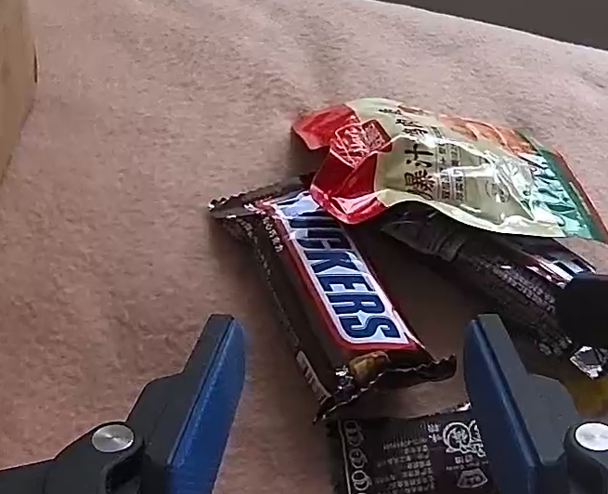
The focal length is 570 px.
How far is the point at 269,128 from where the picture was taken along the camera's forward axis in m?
0.195

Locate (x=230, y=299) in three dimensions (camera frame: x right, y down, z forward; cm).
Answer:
(-2.0, 1.5, 15.8)

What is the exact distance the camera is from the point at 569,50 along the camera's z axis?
10.20 inches

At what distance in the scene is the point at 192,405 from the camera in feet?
0.298

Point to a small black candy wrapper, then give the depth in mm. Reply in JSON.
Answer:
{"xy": [413, 461], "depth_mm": 133}

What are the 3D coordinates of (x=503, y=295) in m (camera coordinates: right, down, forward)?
(0.057, 0.015, 0.157)

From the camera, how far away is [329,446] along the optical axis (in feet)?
0.466

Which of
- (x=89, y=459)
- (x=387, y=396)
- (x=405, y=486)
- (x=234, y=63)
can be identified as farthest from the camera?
(x=234, y=63)

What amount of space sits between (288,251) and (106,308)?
0.053m

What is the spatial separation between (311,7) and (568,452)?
21.8 centimetres

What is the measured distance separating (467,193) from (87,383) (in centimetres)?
11.5

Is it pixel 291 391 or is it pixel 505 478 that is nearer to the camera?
pixel 505 478

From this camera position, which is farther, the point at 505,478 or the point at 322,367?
the point at 322,367

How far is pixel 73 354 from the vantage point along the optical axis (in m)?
0.141

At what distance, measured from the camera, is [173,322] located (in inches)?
5.95

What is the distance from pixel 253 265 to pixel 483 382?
83 millimetres

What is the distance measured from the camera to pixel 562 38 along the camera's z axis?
0.688 meters

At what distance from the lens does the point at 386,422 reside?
0.142m
